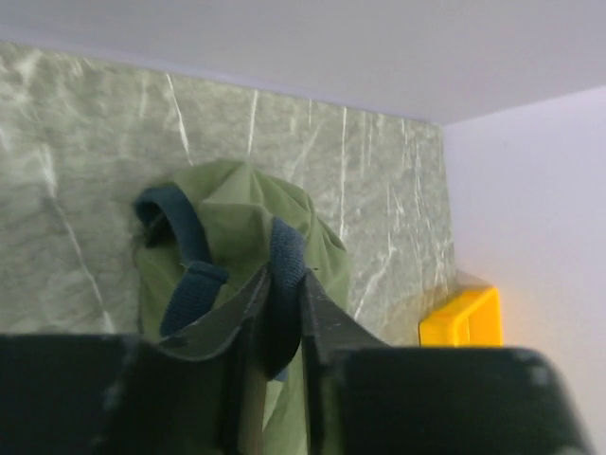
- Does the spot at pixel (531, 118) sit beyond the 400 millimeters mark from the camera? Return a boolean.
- True
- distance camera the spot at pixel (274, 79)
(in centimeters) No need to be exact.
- 36 centimeters
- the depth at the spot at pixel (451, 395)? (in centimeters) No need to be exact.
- 3 centimeters
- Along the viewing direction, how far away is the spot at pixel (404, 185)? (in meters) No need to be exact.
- 0.58 meters
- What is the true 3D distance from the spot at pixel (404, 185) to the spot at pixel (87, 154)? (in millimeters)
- 452 millimeters
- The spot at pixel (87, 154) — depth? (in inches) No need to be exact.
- 9 inches
